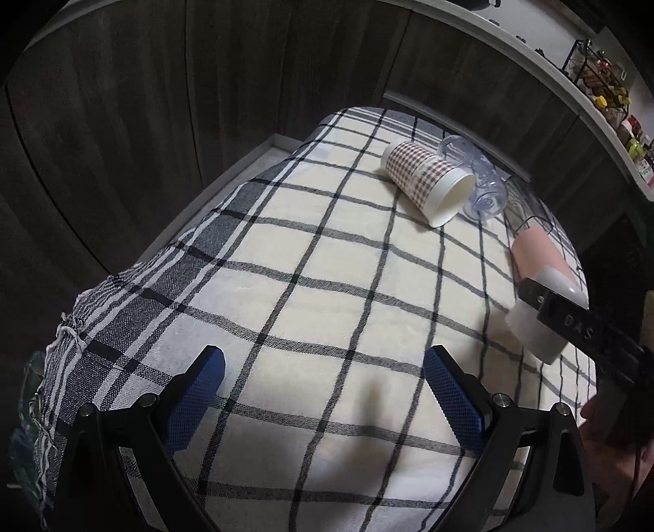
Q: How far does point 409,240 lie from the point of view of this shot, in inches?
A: The depth is 9.3 in.
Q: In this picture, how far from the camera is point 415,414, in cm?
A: 15.4 cm, roughly.
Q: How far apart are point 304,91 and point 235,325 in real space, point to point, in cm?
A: Best guess: 93.0 cm.
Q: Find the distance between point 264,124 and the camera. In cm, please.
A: Point 264,124 sits about 83.2 cm away.
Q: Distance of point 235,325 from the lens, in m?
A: About 0.160 m.
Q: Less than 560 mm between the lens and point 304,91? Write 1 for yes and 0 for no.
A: 0
